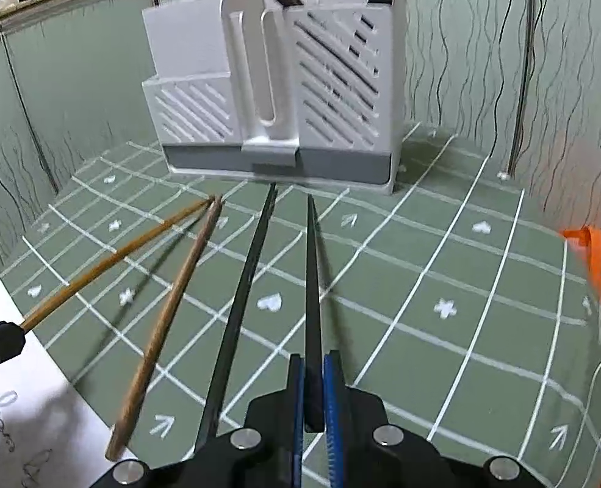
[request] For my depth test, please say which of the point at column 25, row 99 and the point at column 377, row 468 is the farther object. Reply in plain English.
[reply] Depth comparison of the point at column 25, row 99 and the point at column 377, row 468: the farther is the point at column 25, row 99.
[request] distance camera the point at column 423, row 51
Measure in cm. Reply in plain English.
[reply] The distance from the camera to the point at column 423, row 51 comes out to 62.5 centimeters.
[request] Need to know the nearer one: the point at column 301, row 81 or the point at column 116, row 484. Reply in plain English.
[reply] Looking at the point at column 301, row 81 and the point at column 116, row 484, what sits nearer the lens is the point at column 116, row 484.
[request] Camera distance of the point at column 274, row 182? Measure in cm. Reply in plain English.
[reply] The picture puts the point at column 274, row 182 at a depth of 34.9 centimeters.
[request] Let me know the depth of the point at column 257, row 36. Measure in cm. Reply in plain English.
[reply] The z-distance from the camera to the point at column 257, row 36 is 26.9 centimeters.
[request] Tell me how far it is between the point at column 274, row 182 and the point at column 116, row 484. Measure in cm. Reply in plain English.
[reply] The 3D distance between the point at column 274, row 182 and the point at column 116, row 484 comes to 31.0 centimeters.
